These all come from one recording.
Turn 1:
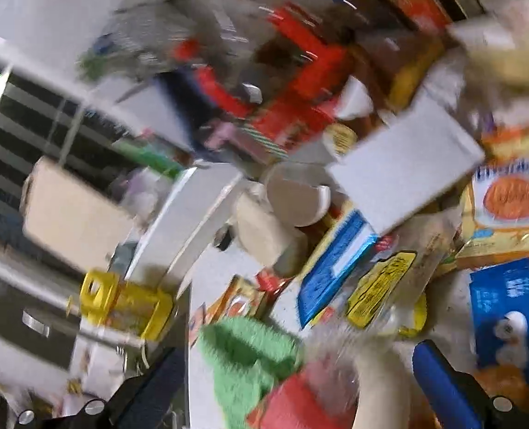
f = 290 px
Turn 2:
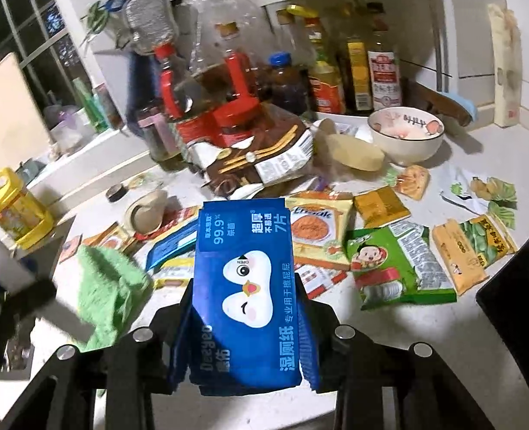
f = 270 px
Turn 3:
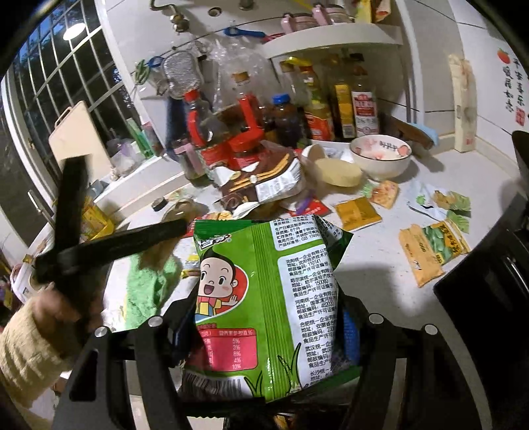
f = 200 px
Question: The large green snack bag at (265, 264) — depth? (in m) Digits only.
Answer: 0.095

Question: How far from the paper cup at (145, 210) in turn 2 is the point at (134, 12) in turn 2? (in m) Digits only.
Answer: 0.392

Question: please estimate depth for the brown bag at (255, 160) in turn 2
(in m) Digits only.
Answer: 0.349

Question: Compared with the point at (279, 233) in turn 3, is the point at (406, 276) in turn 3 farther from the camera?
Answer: Yep.

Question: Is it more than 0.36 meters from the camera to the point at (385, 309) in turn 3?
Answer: Nope.

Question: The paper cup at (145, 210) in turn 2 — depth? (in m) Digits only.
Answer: 0.374

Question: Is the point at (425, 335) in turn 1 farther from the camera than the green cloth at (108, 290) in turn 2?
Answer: Nope.

